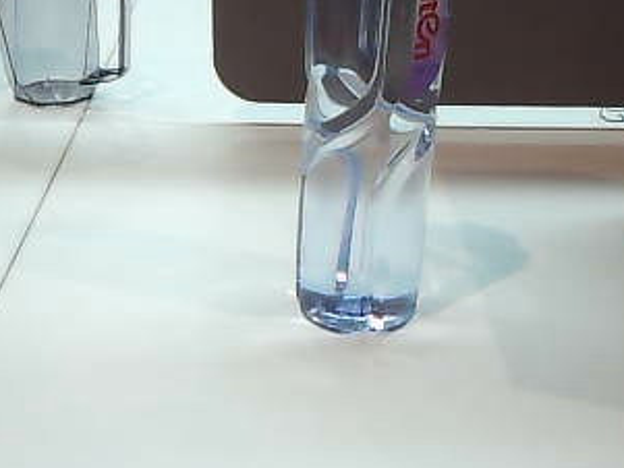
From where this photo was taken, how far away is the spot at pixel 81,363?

0.431 m

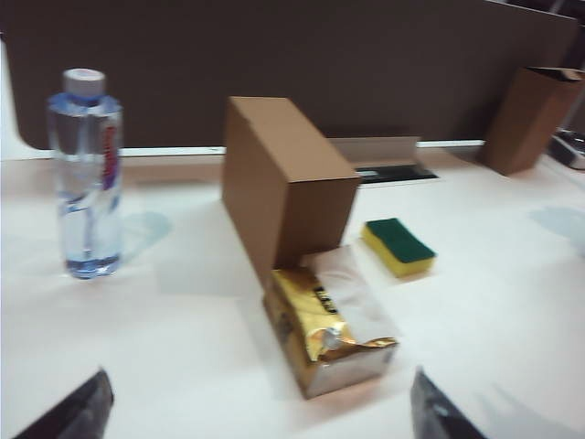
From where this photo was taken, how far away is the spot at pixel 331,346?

0.407 m

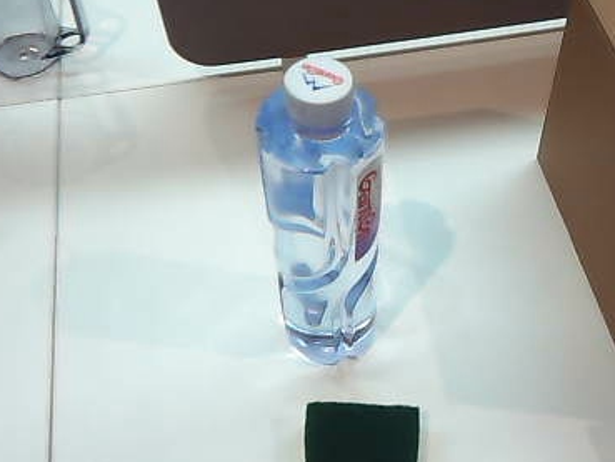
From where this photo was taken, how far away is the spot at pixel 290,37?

0.642 m

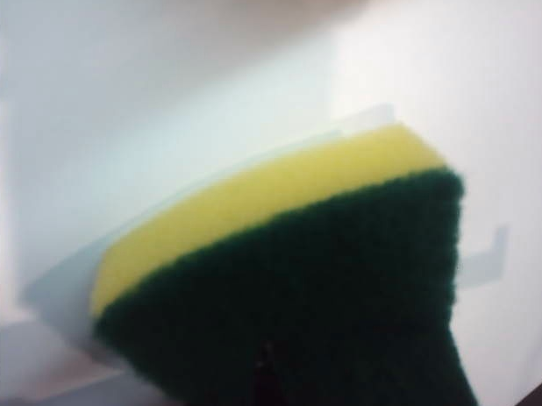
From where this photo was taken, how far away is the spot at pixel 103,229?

0.083 m

